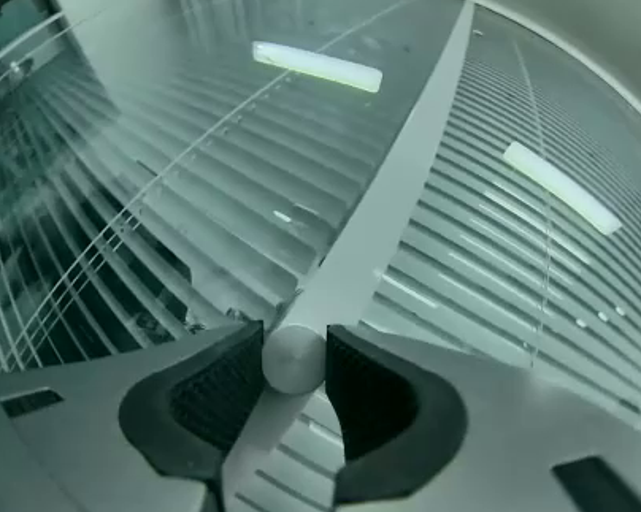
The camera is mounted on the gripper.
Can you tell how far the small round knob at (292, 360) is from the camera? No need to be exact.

11 centimetres

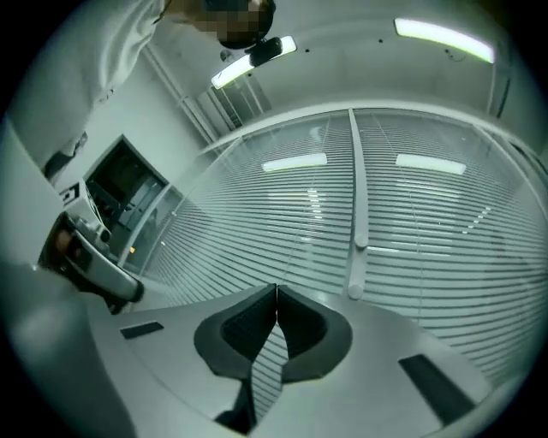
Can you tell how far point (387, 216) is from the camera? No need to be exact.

29 centimetres

